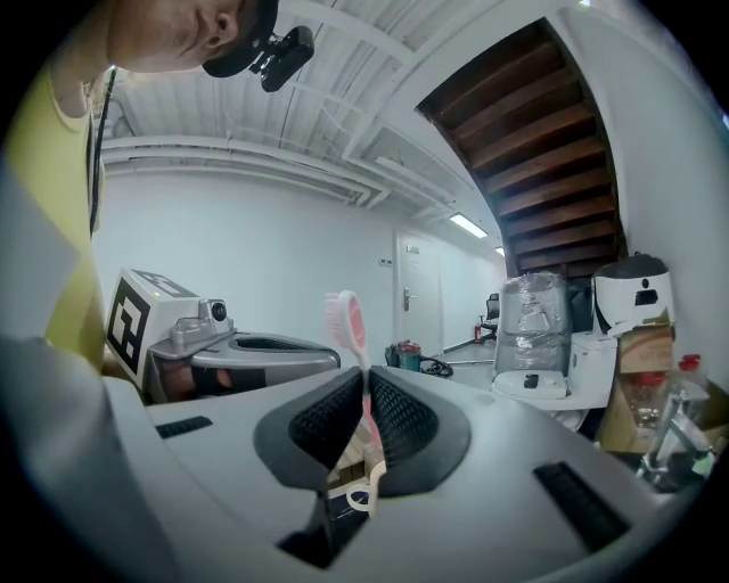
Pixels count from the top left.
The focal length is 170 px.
Please report the distance between the lens and the point at 442,281.
(a) 5.6 ft
(b) 10.1 ft
=> b
Report the point-to-point distance between the point at 358,145 and the point at 423,314.
(a) 37.7 ft
(b) 17.5 ft
(c) 81.2 ft
(d) 8.1 ft
=> d
Let me know whether the point at 285,293 is farther from the camera than 2 ft.
(a) No
(b) Yes
=> b
What is the distance between the point at 226,296 and the point at 285,293, measured point to point?
(a) 2.0 ft
(b) 1.2 ft
(c) 0.7 ft
=> a
Need the farther of the point at 386,339 and the point at 423,314 from the camera.
(a) the point at 386,339
(b) the point at 423,314
=> b
I'm trying to tell which is farther from the camera, the point at 358,145 or the point at 515,361.
(a) the point at 358,145
(b) the point at 515,361
=> a
